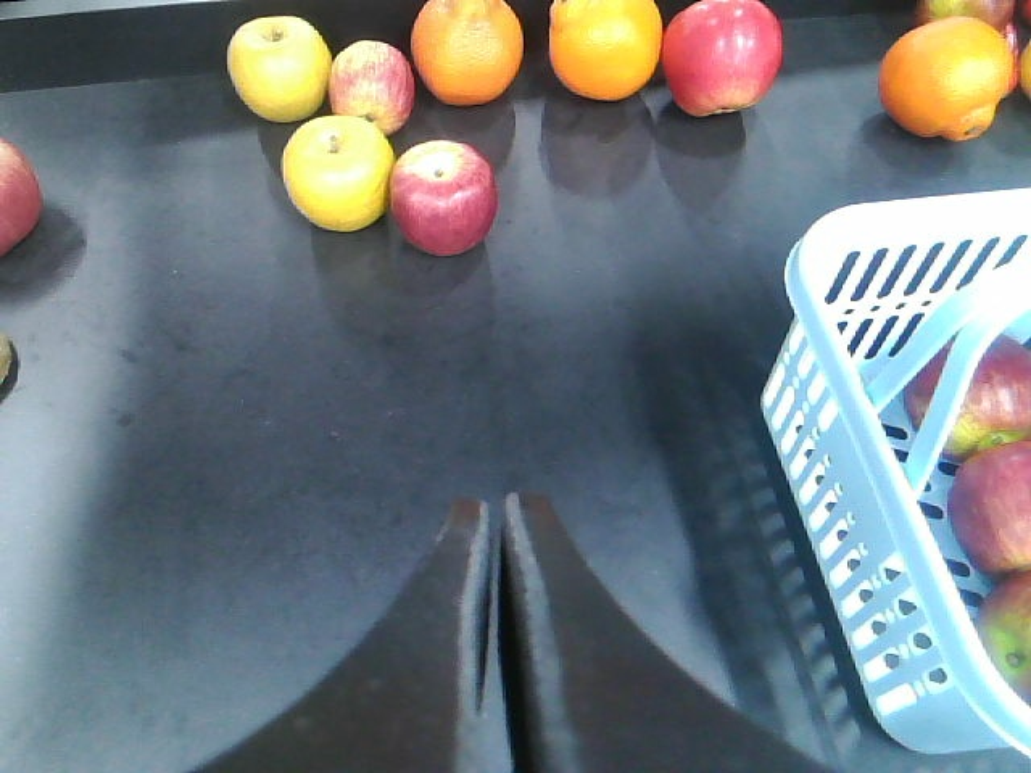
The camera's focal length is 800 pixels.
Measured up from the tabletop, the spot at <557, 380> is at 0.0 inches.
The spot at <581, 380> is 0.0 inches above the tabletop.
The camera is 17.8 inches above the tabletop.
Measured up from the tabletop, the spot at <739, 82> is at 2.2 inches.
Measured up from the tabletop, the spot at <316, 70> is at 1.9 inches.
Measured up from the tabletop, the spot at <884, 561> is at 3.5 inches.
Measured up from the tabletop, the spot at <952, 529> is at 0.8 inches.
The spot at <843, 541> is 1.9 inches above the tabletop.
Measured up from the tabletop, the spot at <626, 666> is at 14.7 inches.
